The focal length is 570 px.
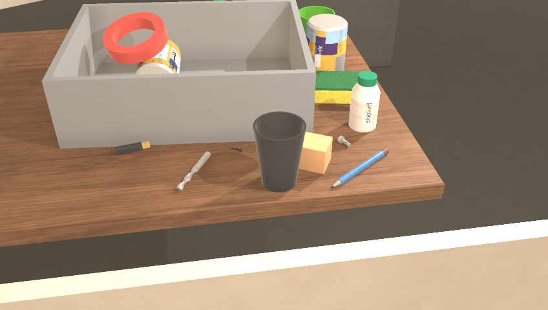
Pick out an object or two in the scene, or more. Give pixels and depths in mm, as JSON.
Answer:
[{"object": "pen", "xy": [360, 167], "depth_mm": 836}, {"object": "can", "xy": [327, 41], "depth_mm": 1008}, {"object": "plug", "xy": [132, 147], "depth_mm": 874}]

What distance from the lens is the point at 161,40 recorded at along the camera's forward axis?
975 millimetres

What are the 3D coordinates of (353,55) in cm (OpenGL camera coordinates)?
(16.3, 20.5, -115.8)

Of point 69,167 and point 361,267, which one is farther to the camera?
point 69,167

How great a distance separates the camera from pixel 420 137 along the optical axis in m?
2.093

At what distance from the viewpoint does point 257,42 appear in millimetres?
1119

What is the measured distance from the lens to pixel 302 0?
90.70 inches

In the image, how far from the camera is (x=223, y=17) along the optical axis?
1.084 m

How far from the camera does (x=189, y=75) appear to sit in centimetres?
83.2

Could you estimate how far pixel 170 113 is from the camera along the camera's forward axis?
2.839ft

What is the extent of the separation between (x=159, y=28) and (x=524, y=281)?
71.3 centimetres

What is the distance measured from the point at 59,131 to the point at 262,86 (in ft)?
1.054

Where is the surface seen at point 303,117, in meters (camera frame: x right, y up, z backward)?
(0.046, 0.058, -0.888)

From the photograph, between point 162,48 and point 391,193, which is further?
point 162,48

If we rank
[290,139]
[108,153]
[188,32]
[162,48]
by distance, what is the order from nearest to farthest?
[290,139] < [108,153] < [162,48] < [188,32]

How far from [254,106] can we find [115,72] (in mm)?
364

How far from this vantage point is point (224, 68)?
1104 mm

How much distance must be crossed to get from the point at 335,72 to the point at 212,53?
26.0 cm
